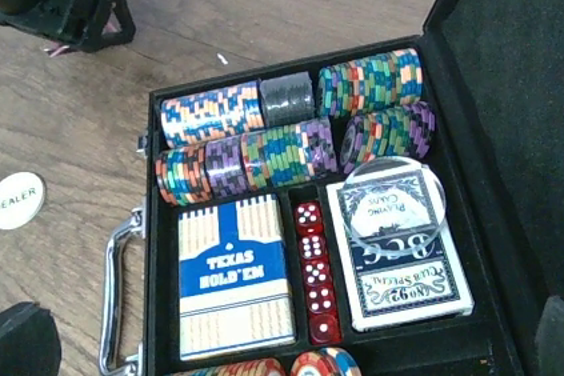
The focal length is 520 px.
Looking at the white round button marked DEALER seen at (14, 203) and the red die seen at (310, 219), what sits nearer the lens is the red die.
